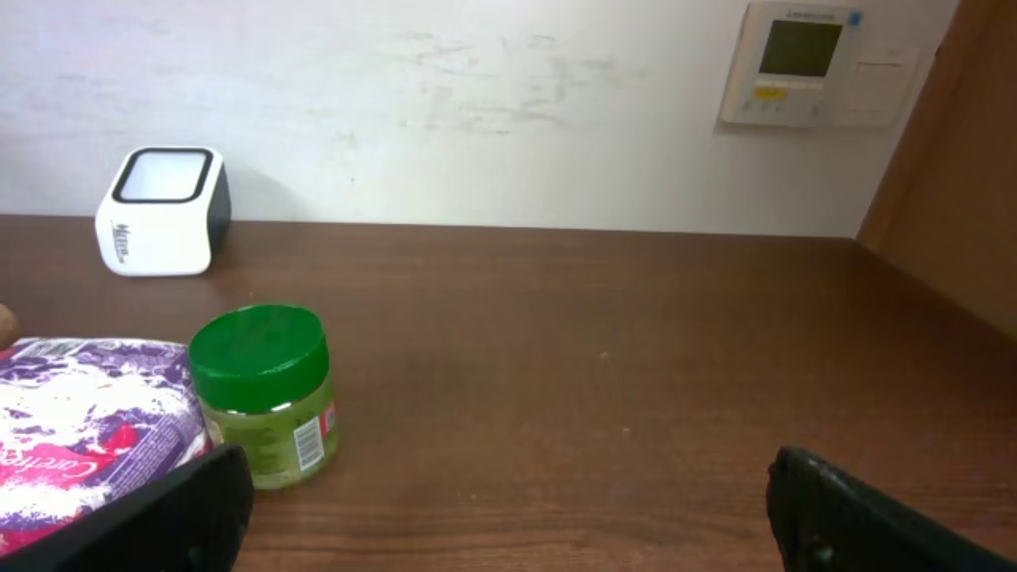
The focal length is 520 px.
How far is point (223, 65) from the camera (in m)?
0.53
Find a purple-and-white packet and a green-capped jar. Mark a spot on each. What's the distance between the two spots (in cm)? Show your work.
Purple-and-white packet: pixel (100, 412), depth ≈ 24.4 cm
Green-capped jar: pixel (259, 350), depth ≈ 26.0 cm
Difference across the image ≈ 7.4 cm
Depth difference = 26.0 - 24.4 = 1.6 cm
Total distance = sqrt(difference across the image^2 + depth difference^2) = sqrt(7.4^2 + 1.6^2) = 7.6 cm
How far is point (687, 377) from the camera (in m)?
0.40
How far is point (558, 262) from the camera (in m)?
0.57
